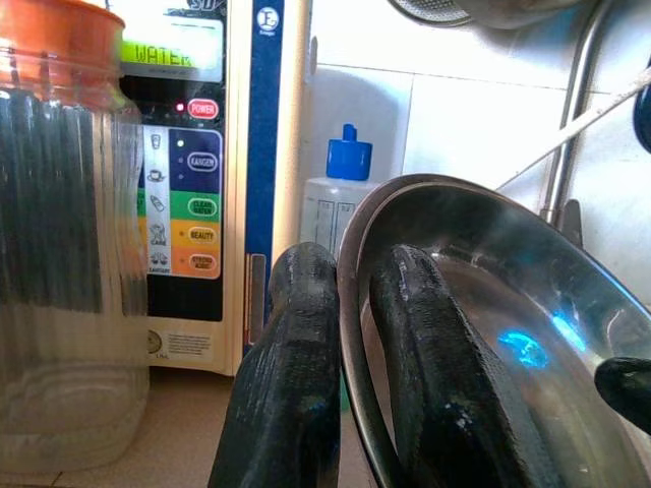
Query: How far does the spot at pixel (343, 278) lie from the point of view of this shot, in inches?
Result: 3.8 inches
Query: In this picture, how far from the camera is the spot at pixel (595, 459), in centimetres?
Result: 16.3 centimetres
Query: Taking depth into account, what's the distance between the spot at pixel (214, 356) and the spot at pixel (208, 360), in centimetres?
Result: 0.6 centimetres
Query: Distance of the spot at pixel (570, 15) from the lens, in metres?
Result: 0.417 metres
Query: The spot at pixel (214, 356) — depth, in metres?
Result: 0.296 metres
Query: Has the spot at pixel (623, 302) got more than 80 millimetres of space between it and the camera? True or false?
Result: true
